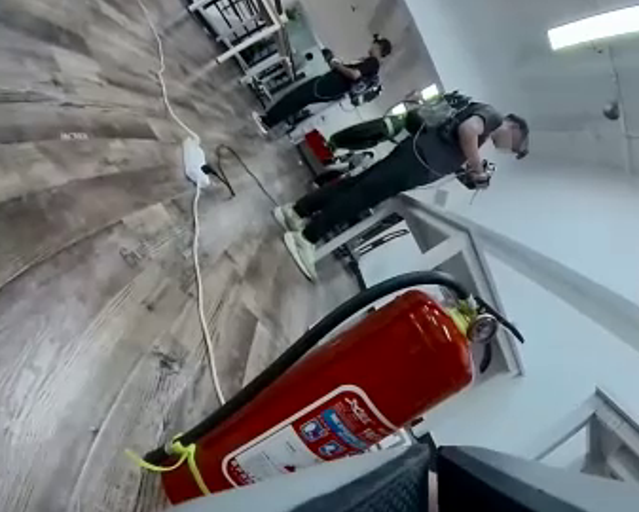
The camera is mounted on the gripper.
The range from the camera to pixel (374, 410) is 0.240 meters.
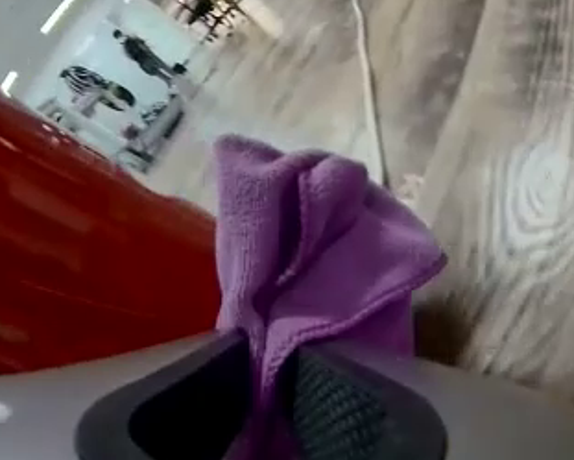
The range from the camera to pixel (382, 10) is 0.338 meters.
